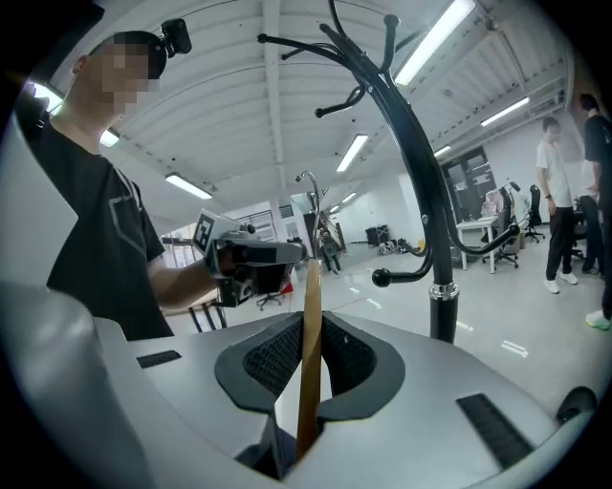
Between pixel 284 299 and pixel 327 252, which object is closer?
pixel 284 299

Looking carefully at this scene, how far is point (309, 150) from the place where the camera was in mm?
2589

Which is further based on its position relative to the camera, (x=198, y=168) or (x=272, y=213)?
(x=272, y=213)

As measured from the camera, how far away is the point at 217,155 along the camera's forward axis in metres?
1.928

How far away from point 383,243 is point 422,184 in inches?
188.97

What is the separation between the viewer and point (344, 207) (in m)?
5.371

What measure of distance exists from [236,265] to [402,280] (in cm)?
24.5

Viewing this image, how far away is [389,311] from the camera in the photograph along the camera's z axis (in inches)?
62.09

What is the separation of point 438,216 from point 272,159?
3.109 m

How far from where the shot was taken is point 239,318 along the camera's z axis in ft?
7.814

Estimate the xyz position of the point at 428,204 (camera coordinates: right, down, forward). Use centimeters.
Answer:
(17.2, -5.7, 17.7)

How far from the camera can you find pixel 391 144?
268.8 cm

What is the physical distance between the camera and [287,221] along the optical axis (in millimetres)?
5387

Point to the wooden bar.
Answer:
(311,343)

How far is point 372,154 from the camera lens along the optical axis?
9.462ft

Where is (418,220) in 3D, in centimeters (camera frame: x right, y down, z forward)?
(299.4, -65.6, 354.9)

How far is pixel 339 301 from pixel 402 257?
8.006 feet
